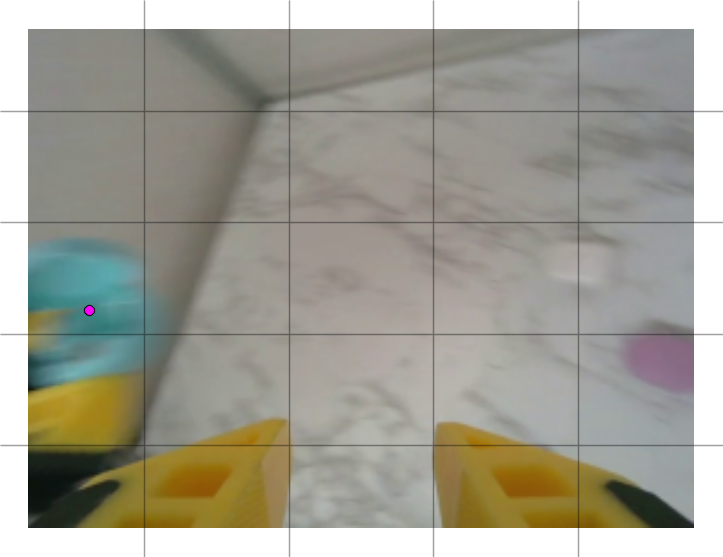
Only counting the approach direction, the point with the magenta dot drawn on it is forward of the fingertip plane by 85 millimetres.
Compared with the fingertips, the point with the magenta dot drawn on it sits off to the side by 119 millimetres to the left.
